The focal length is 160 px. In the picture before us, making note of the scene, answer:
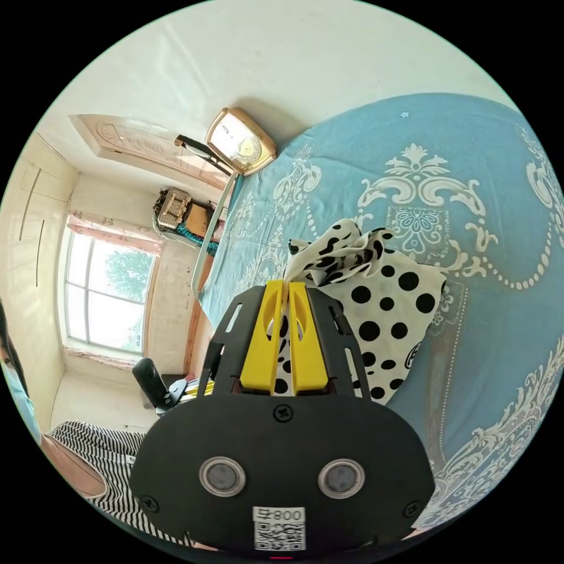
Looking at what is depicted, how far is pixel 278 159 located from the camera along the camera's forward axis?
2.667ft

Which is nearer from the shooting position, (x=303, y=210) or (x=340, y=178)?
(x=340, y=178)

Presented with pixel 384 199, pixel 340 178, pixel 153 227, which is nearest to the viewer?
pixel 384 199

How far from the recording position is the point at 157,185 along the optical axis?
81.75 inches

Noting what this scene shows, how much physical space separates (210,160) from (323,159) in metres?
1.294

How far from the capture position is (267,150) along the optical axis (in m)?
0.815

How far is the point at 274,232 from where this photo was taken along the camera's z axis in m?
0.675

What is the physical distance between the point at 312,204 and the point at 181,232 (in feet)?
9.900

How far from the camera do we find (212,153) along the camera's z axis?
108.7 centimetres

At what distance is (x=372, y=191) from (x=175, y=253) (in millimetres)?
4088

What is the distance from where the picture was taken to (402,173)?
0.289 metres

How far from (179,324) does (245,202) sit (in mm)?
4016

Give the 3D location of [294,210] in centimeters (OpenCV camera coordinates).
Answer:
(4.2, -29.5, 60.2)

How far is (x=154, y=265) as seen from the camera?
312.2 cm

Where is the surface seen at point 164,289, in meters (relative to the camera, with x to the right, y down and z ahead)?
(-2.897, 0.080, 3.373)

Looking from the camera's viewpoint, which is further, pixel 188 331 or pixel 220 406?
pixel 188 331

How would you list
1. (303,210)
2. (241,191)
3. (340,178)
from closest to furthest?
(340,178) < (303,210) < (241,191)

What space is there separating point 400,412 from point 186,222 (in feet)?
11.207

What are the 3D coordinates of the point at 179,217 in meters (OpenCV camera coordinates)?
(-1.802, -1.197, 2.363)

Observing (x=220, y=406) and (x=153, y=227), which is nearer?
(x=220, y=406)

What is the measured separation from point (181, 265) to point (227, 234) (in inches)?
121.99

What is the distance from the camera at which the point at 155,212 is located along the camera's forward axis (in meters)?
2.220

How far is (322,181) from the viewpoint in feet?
1.674
